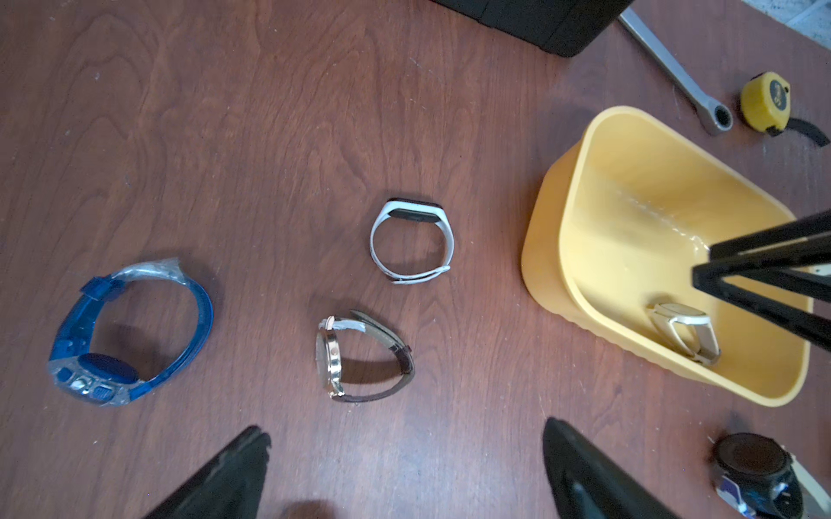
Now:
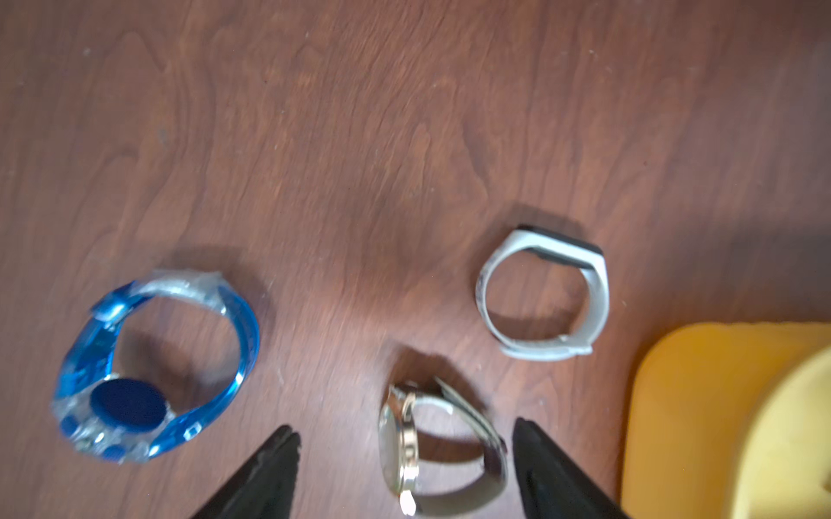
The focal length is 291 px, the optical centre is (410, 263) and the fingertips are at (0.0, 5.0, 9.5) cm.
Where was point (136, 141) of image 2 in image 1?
[106, 185]
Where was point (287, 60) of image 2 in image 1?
[216, 123]
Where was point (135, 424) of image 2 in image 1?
[116, 376]
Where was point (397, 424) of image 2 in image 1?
[324, 339]
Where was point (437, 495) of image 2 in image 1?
[368, 399]
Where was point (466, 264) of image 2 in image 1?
[360, 233]
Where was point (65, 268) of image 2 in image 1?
[45, 283]
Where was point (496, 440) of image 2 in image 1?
[402, 344]
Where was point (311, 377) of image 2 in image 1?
[258, 334]
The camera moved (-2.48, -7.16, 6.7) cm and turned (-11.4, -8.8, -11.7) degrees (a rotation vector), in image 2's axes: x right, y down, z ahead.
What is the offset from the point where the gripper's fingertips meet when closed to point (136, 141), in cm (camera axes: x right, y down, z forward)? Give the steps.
Match in image 1: (106, 185)
Lens distortion: small
With the camera's turn undone = (106, 185) rotated by (11.4, 8.8, 11.7) degrees = (191, 79)
Parallax in y = 79 - 141 = -62 px
Pixels from centre = 79 - 263 = -184 px
Depth = (focal length * move down - pixels from centre * move ahead) / parallax = (291 * (-7.16) - (-184) * 6.7) / (-62) = (-2083.56 - (-1232.8)) / (-62) = -850.76 / (-62) = 13.7 cm
Right of the camera: about -13.0 cm
Down from the camera: about -5.4 cm
From the fingertips = (right, down, depth) - fingertips = (-13.0, -5.4, 13.7) - (0.0, 5.0, 9.5) = (-13.0, -10.4, 4.2) cm
Would closing now pinch that exact spot? no
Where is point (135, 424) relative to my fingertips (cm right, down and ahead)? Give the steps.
Match in image 1: (116, 376)
Lens distortion: small
With the camera's turn undone = (116, 376) rotated by (11.4, 8.8, 11.7) degrees = (194, 257)
Parallax in y = 257 - 424 = -167 px
Pixels from centre = 257 - 263 = -6 px
Depth = (focal length * move down - pixels from centre * move ahead) / parallax = (291 * (-7.16) - (-6) * 6.7) / (-167) = (-2083.56 - (-40.2)) / (-167) = -2043.36 / (-167) = 12.2 cm
Right of the camera: about -11.6 cm
Down from the camera: about 6.4 cm
From the fingertips = (right, down, depth) - fingertips = (-11.6, 6.4, 12.2) - (0.0, 5.0, 9.5) = (-11.6, 1.4, 2.7) cm
Would closing now pinch that exact spot? no
